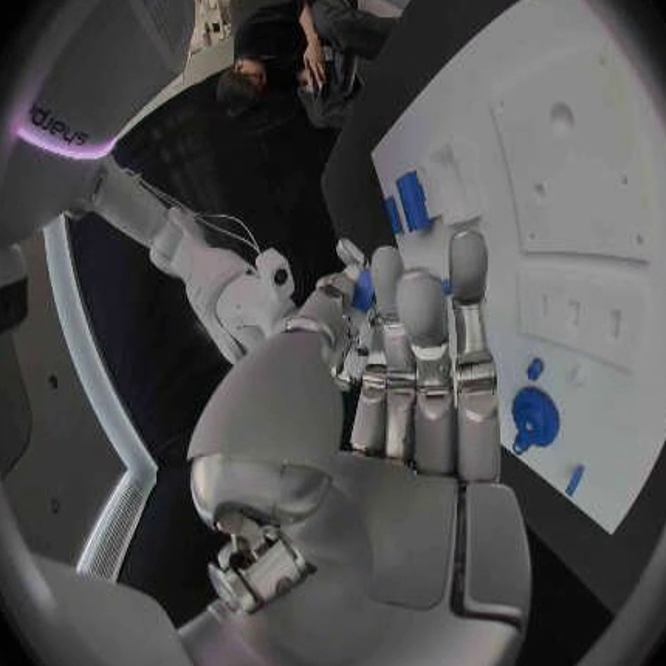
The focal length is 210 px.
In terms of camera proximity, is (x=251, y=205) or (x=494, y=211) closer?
(x=494, y=211)

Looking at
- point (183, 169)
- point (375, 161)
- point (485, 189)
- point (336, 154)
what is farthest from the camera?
point (183, 169)

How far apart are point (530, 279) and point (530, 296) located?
13 millimetres

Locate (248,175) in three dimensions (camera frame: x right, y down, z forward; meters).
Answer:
(-0.536, -0.781, 1.111)

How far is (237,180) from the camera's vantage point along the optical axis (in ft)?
3.611

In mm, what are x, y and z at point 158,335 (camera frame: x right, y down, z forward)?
(-1174, 12, 1132)

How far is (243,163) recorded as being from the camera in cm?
108.5

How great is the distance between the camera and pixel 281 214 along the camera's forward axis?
117.3cm

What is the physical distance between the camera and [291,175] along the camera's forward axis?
3.856 feet

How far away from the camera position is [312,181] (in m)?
1.193

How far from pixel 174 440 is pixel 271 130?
1.950 metres

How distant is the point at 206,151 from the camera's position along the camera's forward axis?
3.282ft

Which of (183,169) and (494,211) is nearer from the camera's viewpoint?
(494,211)

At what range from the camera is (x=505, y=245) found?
0.485 ft

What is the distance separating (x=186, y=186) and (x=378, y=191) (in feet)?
4.383

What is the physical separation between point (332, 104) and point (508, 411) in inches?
48.03

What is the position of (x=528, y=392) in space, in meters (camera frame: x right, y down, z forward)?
(0.205, 0.051, 0.156)

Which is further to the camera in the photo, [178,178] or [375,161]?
[178,178]

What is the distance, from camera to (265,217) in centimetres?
119.2

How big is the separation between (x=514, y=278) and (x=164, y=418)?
1.954 m

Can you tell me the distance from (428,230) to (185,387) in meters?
1.652

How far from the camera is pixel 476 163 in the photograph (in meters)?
0.143

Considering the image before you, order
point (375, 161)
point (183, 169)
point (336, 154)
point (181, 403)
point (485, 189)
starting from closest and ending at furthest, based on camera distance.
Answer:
point (485, 189)
point (375, 161)
point (336, 154)
point (183, 169)
point (181, 403)
